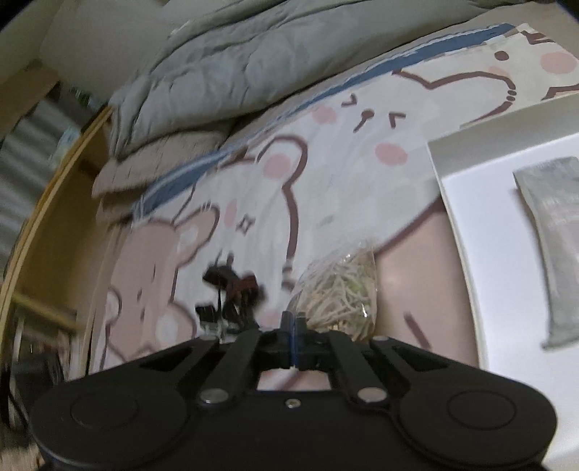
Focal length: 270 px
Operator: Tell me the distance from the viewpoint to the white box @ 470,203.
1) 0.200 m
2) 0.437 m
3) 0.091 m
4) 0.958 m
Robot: 1)
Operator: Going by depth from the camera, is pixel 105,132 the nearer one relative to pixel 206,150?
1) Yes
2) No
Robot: 2)
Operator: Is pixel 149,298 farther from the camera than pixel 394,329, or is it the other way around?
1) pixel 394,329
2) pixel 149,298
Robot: 2)
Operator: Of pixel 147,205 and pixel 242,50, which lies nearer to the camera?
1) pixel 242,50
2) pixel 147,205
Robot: 1)
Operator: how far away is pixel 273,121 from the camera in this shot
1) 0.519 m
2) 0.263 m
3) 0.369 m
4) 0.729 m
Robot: 1)
